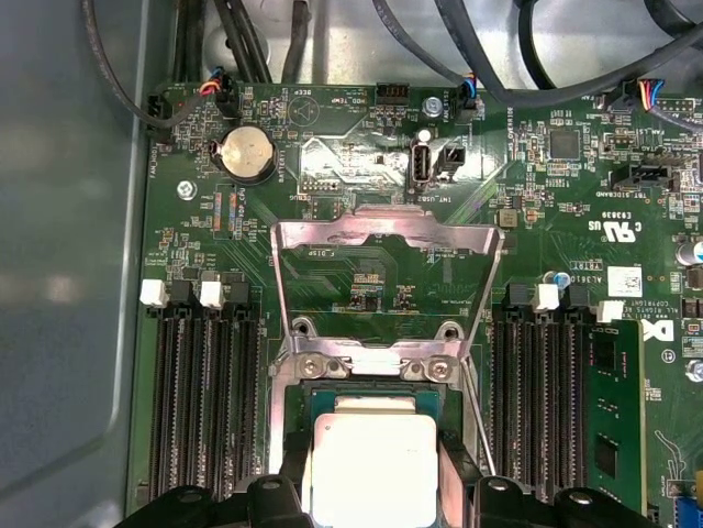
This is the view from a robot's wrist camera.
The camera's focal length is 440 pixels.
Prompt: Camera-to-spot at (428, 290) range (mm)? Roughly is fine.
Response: ~165 millimeters

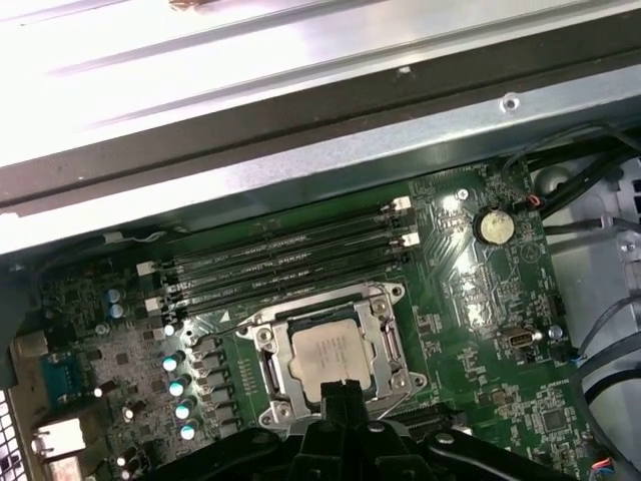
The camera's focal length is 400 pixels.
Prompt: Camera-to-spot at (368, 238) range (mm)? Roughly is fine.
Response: ~235 millimeters

